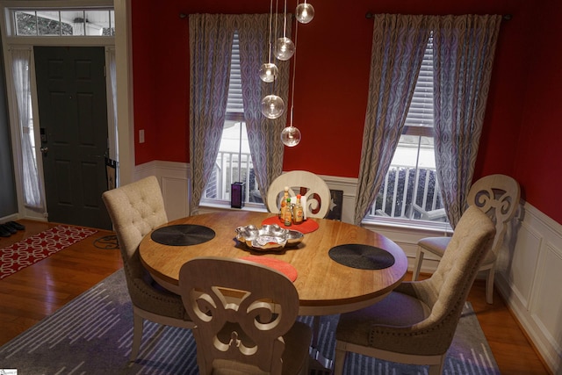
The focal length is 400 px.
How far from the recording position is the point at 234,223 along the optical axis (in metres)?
2.55

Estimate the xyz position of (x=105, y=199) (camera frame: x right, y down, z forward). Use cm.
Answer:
(-94, 7, 213)

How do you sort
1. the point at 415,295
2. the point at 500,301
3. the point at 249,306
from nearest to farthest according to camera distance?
the point at 249,306 → the point at 415,295 → the point at 500,301

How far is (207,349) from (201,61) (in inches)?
114

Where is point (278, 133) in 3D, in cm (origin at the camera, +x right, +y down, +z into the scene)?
(-2, -50, 369)

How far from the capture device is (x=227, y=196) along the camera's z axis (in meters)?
4.29

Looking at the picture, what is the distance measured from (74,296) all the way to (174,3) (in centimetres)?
278

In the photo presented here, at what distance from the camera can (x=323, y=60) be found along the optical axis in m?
3.59

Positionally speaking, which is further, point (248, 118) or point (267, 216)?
point (248, 118)

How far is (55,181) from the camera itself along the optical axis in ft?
14.8

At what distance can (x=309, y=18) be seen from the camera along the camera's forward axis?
2.05 metres

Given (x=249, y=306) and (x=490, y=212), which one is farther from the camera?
(x=490, y=212)

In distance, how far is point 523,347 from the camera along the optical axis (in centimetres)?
266

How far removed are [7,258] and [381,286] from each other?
11.5 feet

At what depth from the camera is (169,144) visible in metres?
4.12

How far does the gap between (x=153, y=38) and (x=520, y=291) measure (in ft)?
12.9

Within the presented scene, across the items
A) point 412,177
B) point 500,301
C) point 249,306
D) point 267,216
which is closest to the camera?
point 249,306

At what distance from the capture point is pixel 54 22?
13.7 ft

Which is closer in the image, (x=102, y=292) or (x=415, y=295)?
(x=415, y=295)

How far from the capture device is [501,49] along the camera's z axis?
10.7 ft

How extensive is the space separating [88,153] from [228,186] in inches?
62.4

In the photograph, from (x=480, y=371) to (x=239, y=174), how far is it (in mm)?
2771

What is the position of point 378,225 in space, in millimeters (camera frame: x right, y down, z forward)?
(917, 357, 3750)
